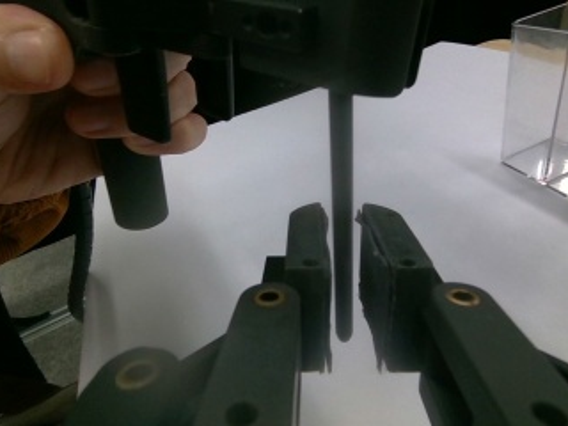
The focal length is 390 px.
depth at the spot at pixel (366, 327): 201 millimetres
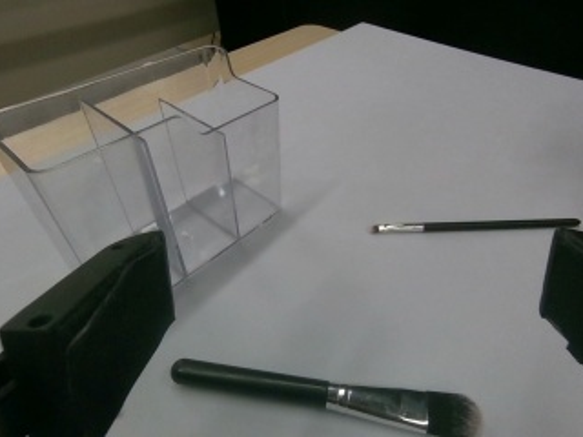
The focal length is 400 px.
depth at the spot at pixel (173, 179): 195 millimetres
